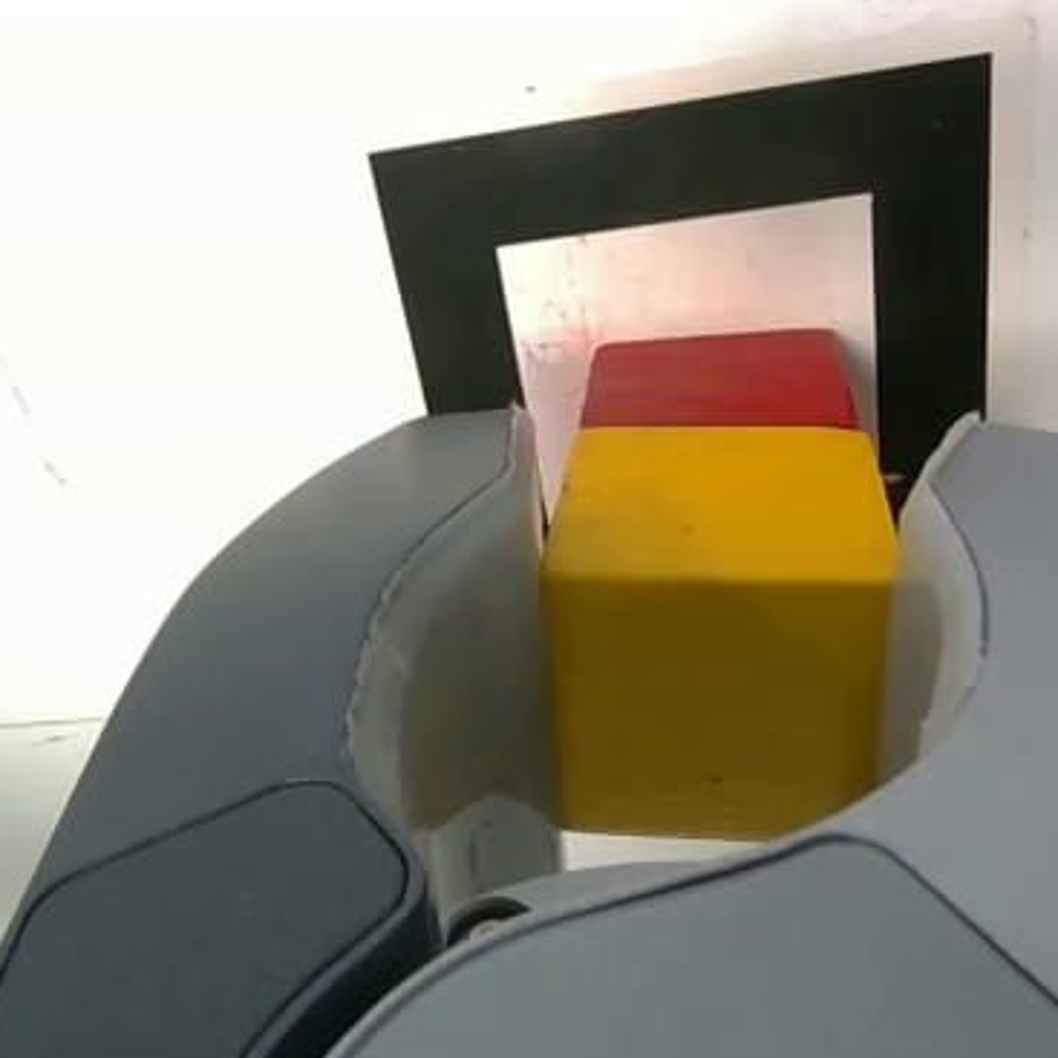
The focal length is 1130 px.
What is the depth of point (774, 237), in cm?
18.3
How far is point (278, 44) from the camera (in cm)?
17.6
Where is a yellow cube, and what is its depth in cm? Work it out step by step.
Location: (722, 560)
Edge pixels: (549, 631), (883, 631)
Size in pixels = 883 - 549 = 334 px
Actual size ≈ 3.6 cm
Distance from the camera = focal length × actual size / size in pixels = 1130 × 3.6 / 334 = 12.2 cm
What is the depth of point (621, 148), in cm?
17.9
